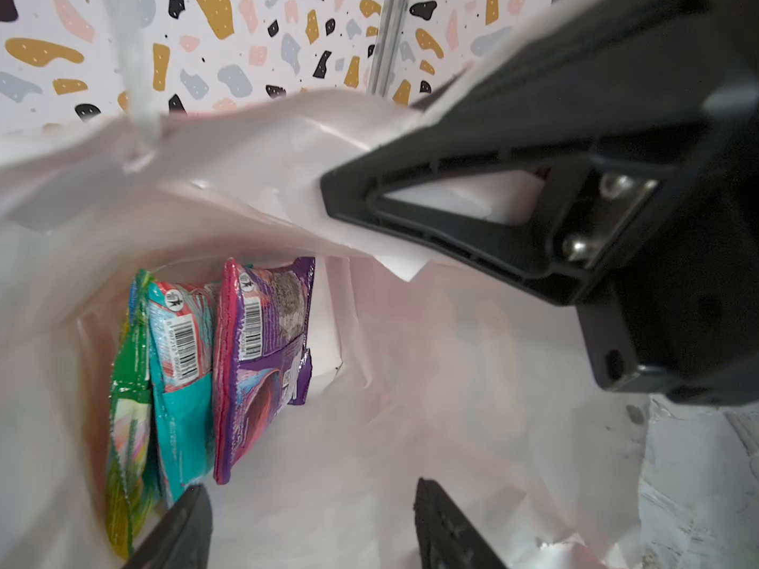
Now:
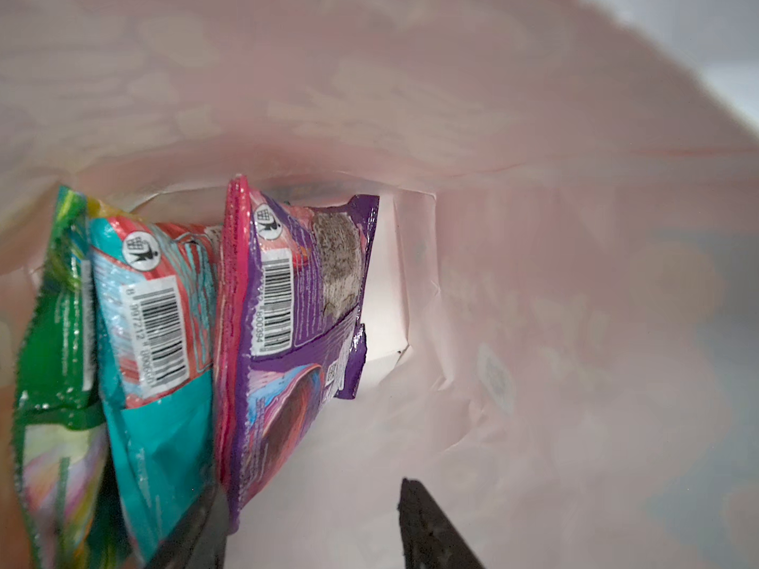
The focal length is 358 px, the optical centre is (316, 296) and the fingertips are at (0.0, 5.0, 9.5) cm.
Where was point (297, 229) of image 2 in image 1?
[262, 284]
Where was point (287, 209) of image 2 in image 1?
[255, 273]
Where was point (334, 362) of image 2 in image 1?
[288, 370]
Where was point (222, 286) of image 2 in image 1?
[220, 319]
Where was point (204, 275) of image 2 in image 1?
[206, 313]
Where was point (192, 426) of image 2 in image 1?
[202, 406]
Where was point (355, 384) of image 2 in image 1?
[304, 393]
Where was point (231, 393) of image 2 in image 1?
[226, 385]
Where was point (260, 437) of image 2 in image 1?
[244, 413]
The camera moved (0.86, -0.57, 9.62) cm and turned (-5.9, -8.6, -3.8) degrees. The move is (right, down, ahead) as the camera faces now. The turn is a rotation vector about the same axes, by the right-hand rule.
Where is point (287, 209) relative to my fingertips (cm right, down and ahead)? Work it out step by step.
Same point in image 1: (255, 273)
Lens distortion: small, but non-square pixels can throw off triangulation
Estimated depth ≈ 12.2 cm
Right of the camera ≈ -1.0 cm
Down from the camera ≈ -2.8 cm
From the fingertips = (right, down, depth) − fingertips = (-1.0, -2.8, 12.2) − (0.0, 5.0, 9.5) = (-1.0, -7.8, 2.7) cm
Between the fingers? no
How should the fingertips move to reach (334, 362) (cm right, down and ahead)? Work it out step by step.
Same point in image 1: (288, 370)
Lens distortion: small, but non-square pixels can throw off triangulation
Estimated depth ≈ 16.6 cm
Right of the camera ≈ 0.8 cm
Down from the camera ≈ 2.9 cm
From the fingertips = (right, down, depth) − fingertips = (0.8, 2.9, 16.6) − (0.0, 5.0, 9.5) = (0.8, -2.1, 7.1) cm
Between the fingers? no
